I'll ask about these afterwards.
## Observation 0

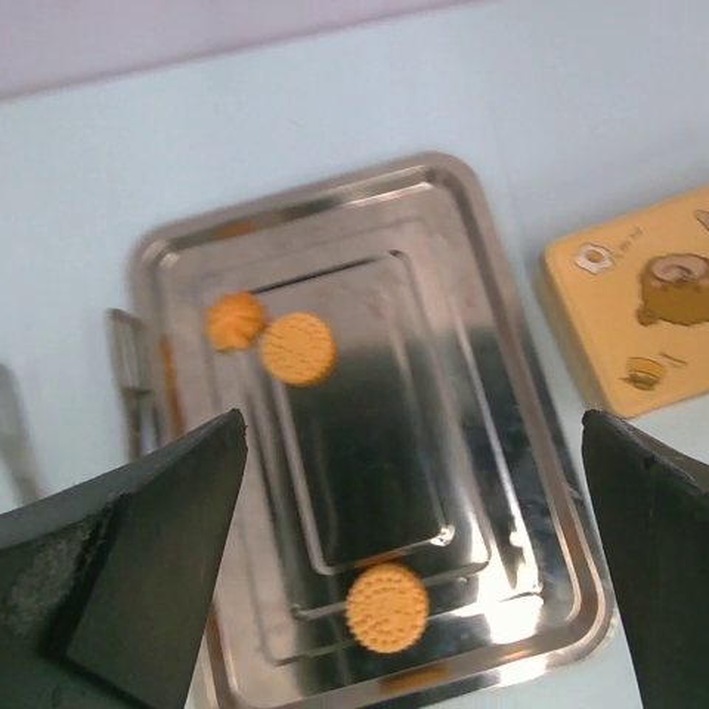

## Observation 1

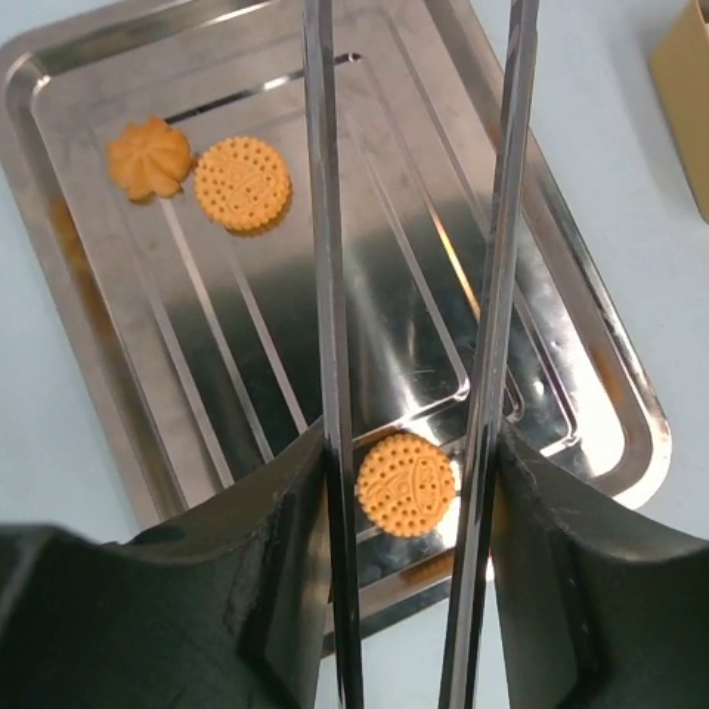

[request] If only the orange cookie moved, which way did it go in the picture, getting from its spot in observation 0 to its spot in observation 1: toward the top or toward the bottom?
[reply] toward the top
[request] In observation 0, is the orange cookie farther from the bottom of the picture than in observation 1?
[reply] no
